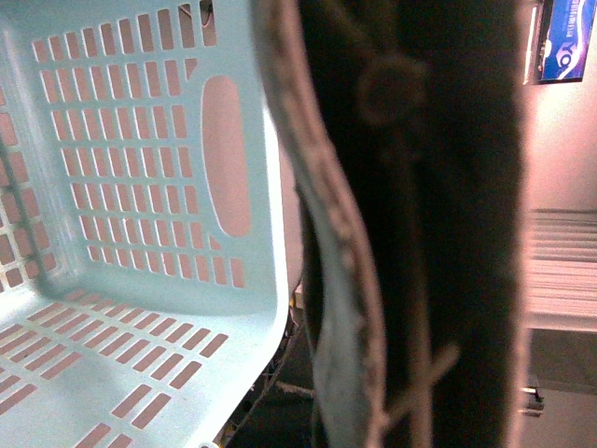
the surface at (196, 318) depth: 26.9 cm
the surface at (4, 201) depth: 26.4 cm
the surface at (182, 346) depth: 24.7 cm
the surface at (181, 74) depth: 23.2 cm
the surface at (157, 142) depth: 25.7 cm
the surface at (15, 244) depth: 27.3 cm
